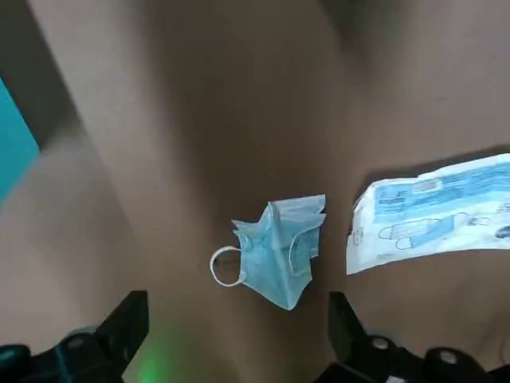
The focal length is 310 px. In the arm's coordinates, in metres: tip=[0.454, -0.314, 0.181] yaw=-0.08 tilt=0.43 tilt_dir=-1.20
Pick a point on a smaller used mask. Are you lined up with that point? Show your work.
Smaller used mask: pixel (279, 245)
Going straight down, the gripper lands at: (216, 161)
Offset right in the picture ≈ 0.061 m
Offset up in the picture ≈ -0.094 m
Picture right, in the arm's axes = (cos(yaw), sin(yaw)) = (cos(-0.08), sin(-0.08)) = (0.997, -0.080)
Picture up, in the arm's axes = (-sin(yaw), cos(yaw)) = (0.080, 0.997)
Move = offset right · picture right + offset up · picture up = 0.061 · (0.997, -0.080) + (-0.094) · (0.080, 0.997) = (0.053, -0.099) m
New position = tip + move = (0.454, -0.314) + (0.053, -0.099) = (0.507, -0.413) m
Length of the move = √(0.053² + (-0.099)²) = 0.112 m
Lined up (within 0.02 m)? 0.112 ≥ 0.02, so no
